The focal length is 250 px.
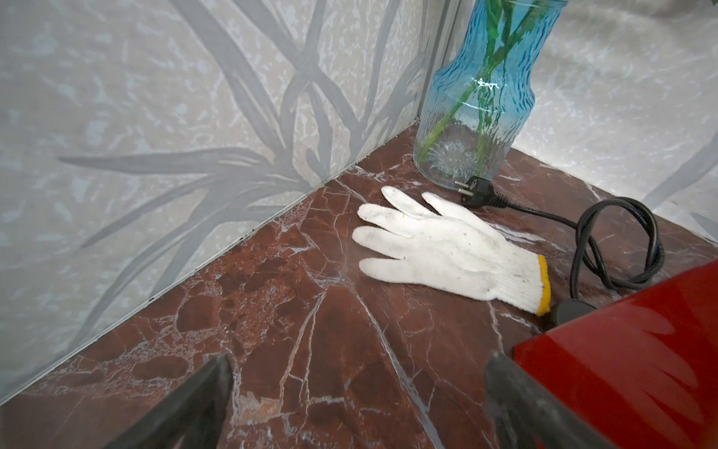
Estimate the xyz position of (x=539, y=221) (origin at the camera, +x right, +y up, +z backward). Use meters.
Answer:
(0.239, 0.002, -0.330)

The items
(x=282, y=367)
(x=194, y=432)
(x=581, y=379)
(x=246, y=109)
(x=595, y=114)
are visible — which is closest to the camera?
(x=194, y=432)

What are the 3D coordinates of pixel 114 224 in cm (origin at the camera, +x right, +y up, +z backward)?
(-21.2, -0.1, -21.9)

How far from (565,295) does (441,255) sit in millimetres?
135

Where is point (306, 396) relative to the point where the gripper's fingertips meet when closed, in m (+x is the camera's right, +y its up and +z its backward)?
(-0.039, -0.074, -0.098)

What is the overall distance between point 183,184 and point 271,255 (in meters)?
0.11

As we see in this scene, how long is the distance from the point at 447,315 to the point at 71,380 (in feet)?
1.00

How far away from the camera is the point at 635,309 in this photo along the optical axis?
13.9 centimetres

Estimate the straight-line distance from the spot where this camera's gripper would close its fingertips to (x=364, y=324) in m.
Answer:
0.14

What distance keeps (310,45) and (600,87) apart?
1.337 ft

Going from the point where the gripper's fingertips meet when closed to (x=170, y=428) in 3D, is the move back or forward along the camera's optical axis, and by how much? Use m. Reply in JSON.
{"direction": "back", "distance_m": 0.029}

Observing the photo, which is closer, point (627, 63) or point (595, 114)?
point (627, 63)

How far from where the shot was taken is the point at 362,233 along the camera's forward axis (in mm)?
284

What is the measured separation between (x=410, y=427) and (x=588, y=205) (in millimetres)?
375

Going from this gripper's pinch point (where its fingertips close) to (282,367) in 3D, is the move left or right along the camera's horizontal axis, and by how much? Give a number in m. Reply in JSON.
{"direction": "left", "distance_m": 0.060}

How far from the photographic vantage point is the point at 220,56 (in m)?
0.22

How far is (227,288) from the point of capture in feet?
0.79

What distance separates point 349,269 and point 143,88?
220mm

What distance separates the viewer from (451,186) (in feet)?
1.14

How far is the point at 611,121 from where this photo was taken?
1.205 ft

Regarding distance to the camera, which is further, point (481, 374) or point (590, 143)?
point (590, 143)

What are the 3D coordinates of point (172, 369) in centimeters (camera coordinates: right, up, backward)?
(-14.5, -10.7, -19.7)

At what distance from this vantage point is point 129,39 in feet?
0.56

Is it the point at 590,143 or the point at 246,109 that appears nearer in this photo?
the point at 246,109

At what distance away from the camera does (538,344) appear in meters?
0.20

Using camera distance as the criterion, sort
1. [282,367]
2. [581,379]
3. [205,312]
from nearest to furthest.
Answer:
[581,379]
[282,367]
[205,312]

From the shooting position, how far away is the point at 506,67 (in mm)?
271
